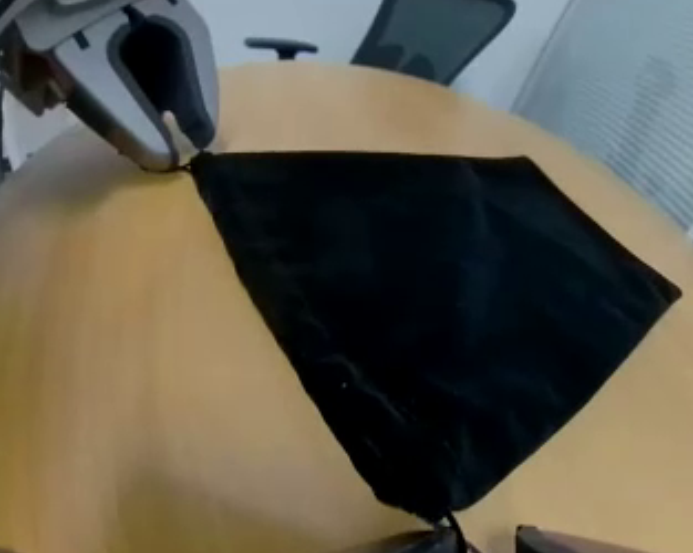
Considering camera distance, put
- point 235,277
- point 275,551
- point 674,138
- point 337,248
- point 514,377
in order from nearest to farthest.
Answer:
1. point 275,551
2. point 514,377
3. point 235,277
4. point 337,248
5. point 674,138

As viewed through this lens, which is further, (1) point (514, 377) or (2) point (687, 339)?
(2) point (687, 339)

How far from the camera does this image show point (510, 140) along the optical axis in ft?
1.521

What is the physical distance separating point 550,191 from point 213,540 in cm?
39.2

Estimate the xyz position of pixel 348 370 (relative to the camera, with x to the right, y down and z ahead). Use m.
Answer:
(0.000, 0.035, 0.128)

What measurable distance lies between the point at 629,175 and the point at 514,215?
751 millimetres

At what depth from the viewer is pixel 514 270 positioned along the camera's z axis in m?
0.198

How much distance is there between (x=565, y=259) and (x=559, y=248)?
0.014 m

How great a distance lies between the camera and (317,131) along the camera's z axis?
12.19 inches

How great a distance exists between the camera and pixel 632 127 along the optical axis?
683 mm

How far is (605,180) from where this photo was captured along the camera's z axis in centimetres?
49.1

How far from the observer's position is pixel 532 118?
3.888ft

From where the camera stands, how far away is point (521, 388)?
0.419ft

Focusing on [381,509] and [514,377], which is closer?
[381,509]

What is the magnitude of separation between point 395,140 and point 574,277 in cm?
21.5

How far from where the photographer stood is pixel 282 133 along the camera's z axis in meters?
0.293

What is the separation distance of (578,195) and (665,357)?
10.66 inches

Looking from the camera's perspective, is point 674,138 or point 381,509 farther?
point 674,138

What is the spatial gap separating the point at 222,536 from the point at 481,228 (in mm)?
226

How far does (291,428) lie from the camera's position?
11.3 centimetres

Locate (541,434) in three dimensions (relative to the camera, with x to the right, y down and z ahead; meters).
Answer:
(0.078, 0.065, 0.111)

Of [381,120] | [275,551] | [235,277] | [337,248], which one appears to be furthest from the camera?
[381,120]

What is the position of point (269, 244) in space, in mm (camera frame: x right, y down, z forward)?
(-39, -16, 181)
